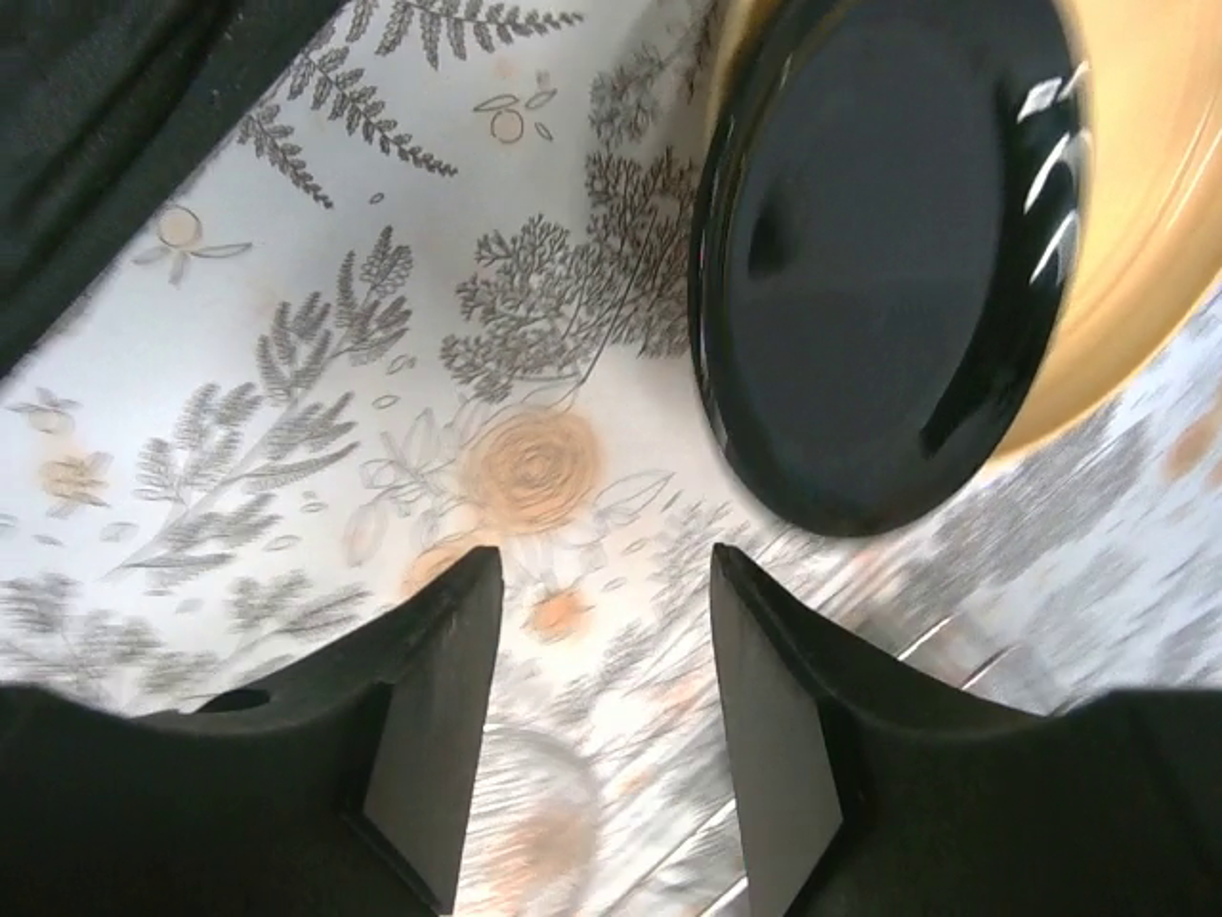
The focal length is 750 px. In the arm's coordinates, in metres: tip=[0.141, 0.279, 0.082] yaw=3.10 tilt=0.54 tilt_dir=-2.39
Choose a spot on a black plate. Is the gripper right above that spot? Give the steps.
Black plate: pixel (871, 128)
Spot straight below the gripper: (510, 427)
Error right in the image ≈ 0.082 m
Error up in the image ≈ 0.074 m
Image right, in the arm's axes = (cos(yaw), sin(yaw)) = (cos(3.10), sin(3.10)) = (-0.999, 0.042)
Image up, in the arm's axes = (-sin(yaw), cos(yaw)) = (-0.042, -0.999)
Move = error right × image right + error up × image up = 0.082 × (-0.999, 0.042) + 0.074 × (-0.042, -0.999) = (-0.085, -0.070) m
New position = tip + move = (0.141, 0.279) + (-0.085, -0.070) = (0.056, 0.209) m
Distance to move = √((-0.085)² + (-0.070)²) = 0.110 m
Lined up (within 0.02 m)? 0.110 ≥ 0.02, so no
